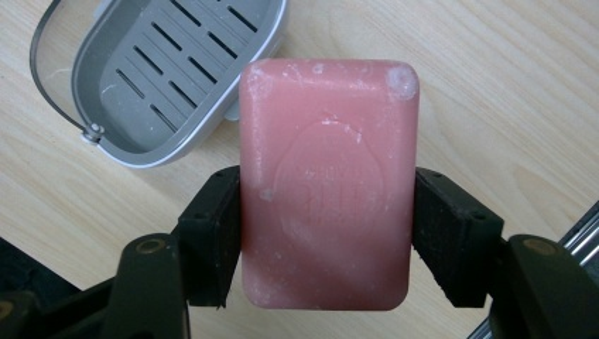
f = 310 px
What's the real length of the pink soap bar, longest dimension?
69 millimetres
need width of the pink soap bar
48 millimetres
